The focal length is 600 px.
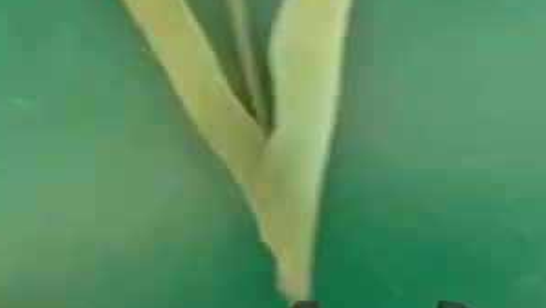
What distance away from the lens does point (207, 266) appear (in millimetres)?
142

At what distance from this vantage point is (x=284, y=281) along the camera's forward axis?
141mm

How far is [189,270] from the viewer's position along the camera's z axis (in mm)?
142

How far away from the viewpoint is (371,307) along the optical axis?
0.141m

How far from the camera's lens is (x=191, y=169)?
143mm

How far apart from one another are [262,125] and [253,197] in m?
0.017

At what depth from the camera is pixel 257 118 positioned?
14.1 centimetres

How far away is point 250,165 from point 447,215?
0.161 ft

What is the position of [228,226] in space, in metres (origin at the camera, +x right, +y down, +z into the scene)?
(-0.011, 0.018, 0.142)

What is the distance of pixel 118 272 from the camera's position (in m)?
0.142

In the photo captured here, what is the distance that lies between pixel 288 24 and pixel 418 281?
6.8 centimetres

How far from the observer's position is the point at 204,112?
0.142 metres

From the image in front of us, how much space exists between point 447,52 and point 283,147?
0.045 metres

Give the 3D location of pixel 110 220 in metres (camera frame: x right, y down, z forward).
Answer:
(-0.039, 0.016, 0.143)

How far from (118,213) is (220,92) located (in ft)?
0.124

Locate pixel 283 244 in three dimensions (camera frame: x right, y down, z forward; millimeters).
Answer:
(2, 22, 140)

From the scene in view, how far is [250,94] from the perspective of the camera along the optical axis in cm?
14.2
